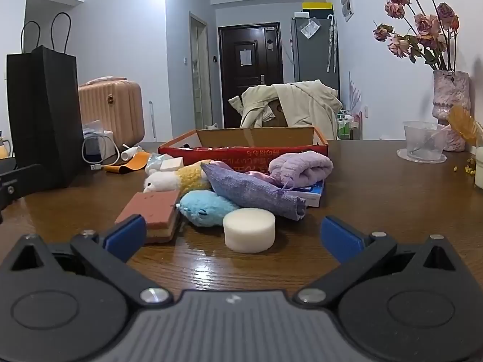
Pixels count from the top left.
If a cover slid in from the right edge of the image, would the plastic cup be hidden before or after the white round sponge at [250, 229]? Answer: Before
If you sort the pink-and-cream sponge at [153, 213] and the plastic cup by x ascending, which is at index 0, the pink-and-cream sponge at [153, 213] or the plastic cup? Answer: The pink-and-cream sponge
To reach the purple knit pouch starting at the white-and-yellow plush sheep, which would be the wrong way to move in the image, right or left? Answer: Left
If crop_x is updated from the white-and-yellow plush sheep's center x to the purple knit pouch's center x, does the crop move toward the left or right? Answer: Right
